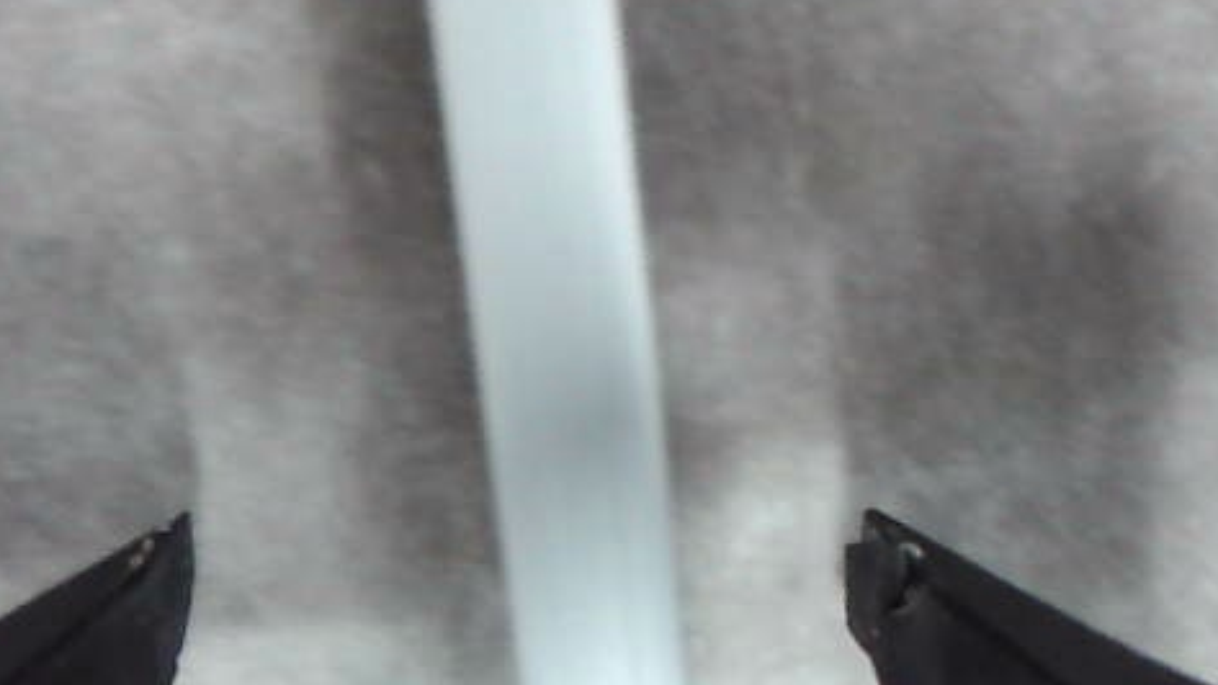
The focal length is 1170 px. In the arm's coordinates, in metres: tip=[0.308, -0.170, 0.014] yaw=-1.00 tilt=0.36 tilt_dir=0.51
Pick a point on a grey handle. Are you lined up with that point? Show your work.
Grey handle: pixel (557, 343)
Spot straight below the gripper: (522, 554)
Error right in the picture: about 0.003 m
Error up in the picture: about 0.024 m
Picture right, in the arm's axes = (cos(yaw), sin(yaw)) = (cos(-1.00), sin(-1.00)) = (0.540, -0.841)
Picture up, in the arm's axes = (-sin(yaw), cos(yaw)) = (0.841, 0.540)
Move = error right * picture right + error up * picture up = 0.003 * (0.540, -0.841) + 0.024 * (0.841, 0.540) = (0.022, 0.010) m
New position = tip + move = (0.308, -0.170) + (0.022, 0.010) = (0.330, -0.160) m
Distance to move = sqrt(0.022^2 + 0.010^2) = 0.024 m
Lined up (within 0.02 m)? 0.024 >= 0.02, so no
